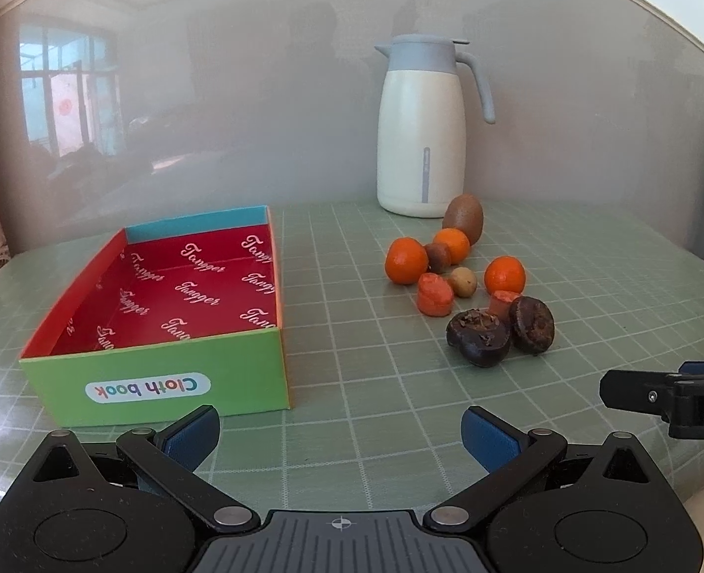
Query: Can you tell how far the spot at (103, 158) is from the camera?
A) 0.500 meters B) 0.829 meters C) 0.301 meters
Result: A
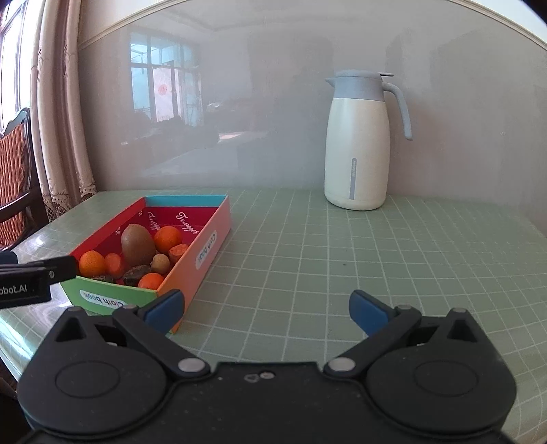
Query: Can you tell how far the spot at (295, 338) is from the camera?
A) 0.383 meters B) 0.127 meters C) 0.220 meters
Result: C
